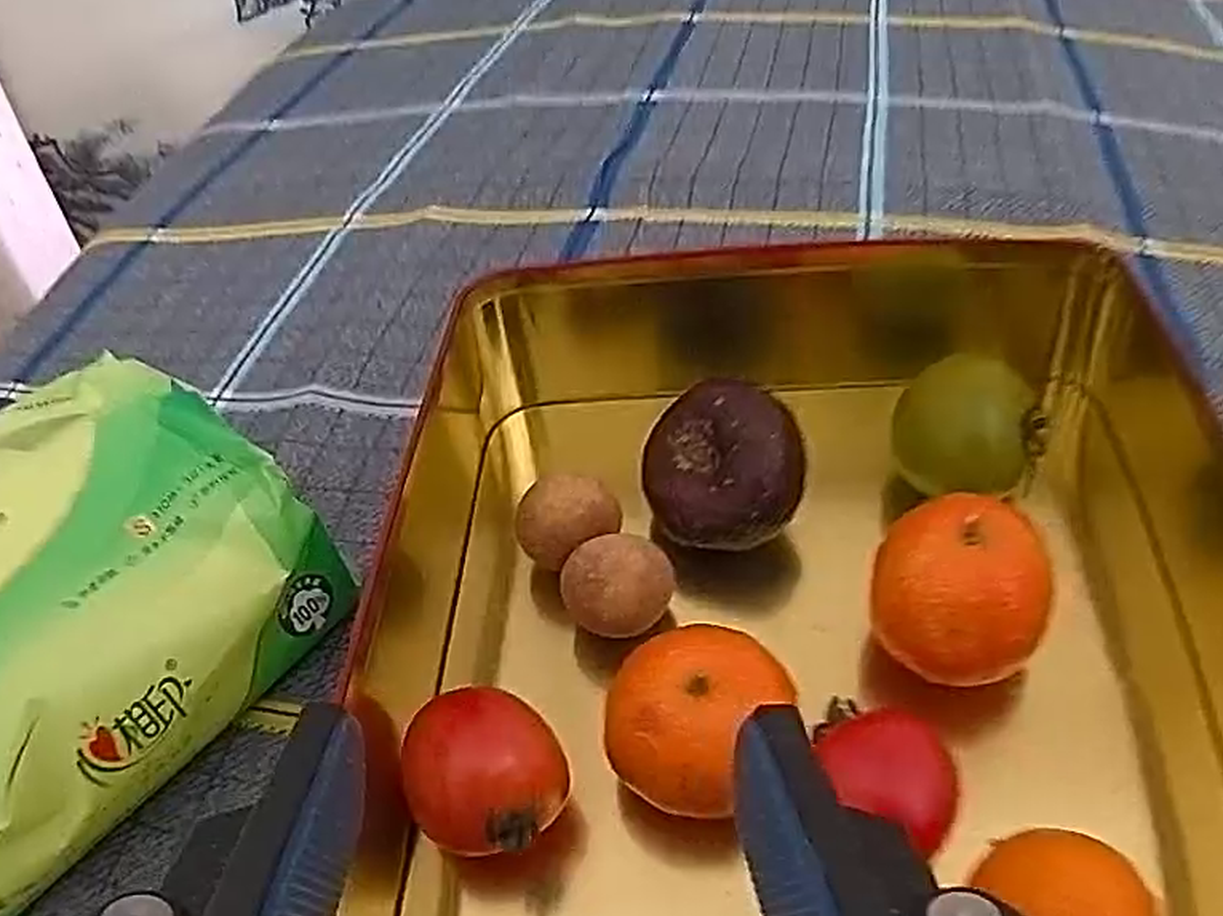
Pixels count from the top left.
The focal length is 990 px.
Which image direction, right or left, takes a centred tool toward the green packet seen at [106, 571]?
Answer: left
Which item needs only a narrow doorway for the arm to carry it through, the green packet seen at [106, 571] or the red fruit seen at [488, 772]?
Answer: the red fruit
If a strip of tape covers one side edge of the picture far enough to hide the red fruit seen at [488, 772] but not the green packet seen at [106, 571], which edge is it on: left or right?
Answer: right
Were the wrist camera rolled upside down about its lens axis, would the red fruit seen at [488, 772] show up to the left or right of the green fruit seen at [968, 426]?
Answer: right
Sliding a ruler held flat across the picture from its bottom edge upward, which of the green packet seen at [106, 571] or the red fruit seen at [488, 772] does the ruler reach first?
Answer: the red fruit
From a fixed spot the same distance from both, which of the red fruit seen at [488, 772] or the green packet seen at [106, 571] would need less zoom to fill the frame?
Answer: the green packet
